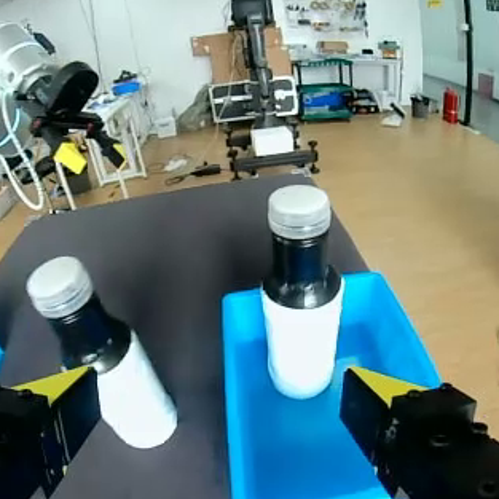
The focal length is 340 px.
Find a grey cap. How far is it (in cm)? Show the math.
Pixel: (297, 208)
Edges: (268, 212), (330, 212)
Size in pixels = 330 - 268 = 62 px
Actual size: about 3.9 cm
Distance from the camera = focal length * actual size / size in pixels = 340 * 3.9 / 62 = 21.4 cm
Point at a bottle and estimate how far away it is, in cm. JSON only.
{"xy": [137, 408], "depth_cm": 24.3}
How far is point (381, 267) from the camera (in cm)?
156.9
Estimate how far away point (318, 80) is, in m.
3.658
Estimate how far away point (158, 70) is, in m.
3.608
